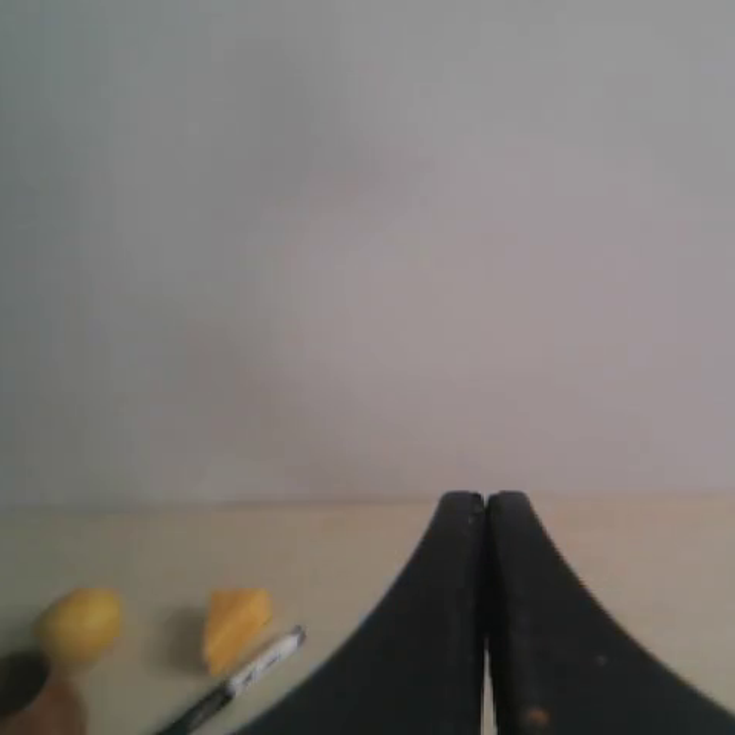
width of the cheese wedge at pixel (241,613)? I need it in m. 0.046 m
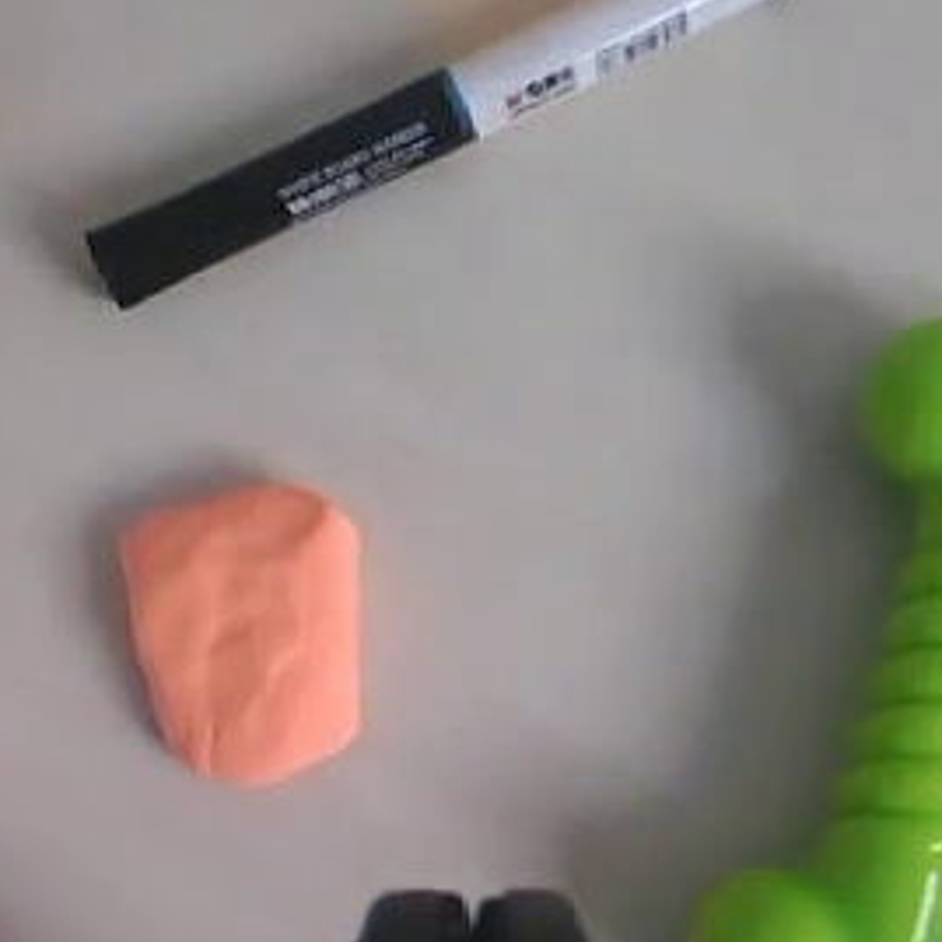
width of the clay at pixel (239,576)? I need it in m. 0.041 m
